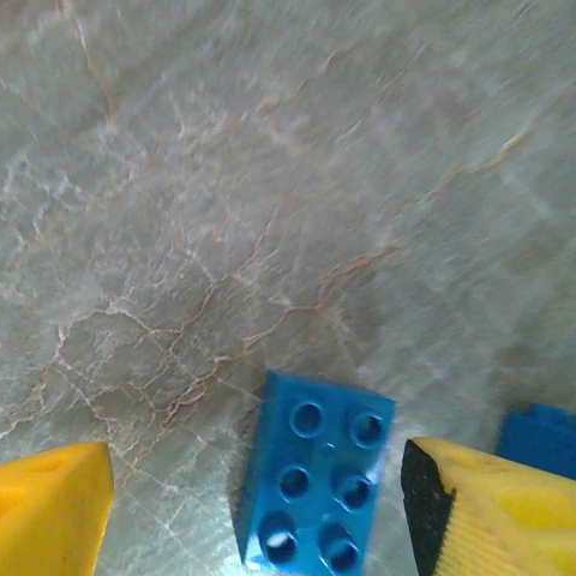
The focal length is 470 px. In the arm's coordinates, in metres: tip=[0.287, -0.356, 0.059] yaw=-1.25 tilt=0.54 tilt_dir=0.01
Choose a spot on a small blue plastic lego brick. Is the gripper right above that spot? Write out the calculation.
Small blue plastic lego brick: at (316, 465)
Spot straight below the gripper: (226, 418)
Offset right in the picture: about 0.021 m
Offset up in the picture: about -0.008 m
Picture right, in the arm's axes = (cos(yaw), sin(yaw)) = (cos(-1.25), sin(-1.25)) = (0.315, -0.949)
Picture up, in the arm's axes = (-sin(yaw), cos(yaw)) = (0.949, 0.315)
Move = offset right * picture right + offset up * picture up = 0.021 * (0.315, -0.949) + (-0.008) * (0.949, 0.315) = (-0.001, -0.022) m
Goal = tip + move = (0.287, -0.356) + (-0.001, -0.022) = (0.286, -0.378) m
Distance to move = sqrt((-0.001)^2 + (-0.022)^2) = 0.022 m
Lined up (within 0.02 m)? 0.022 >= 0.02, so no
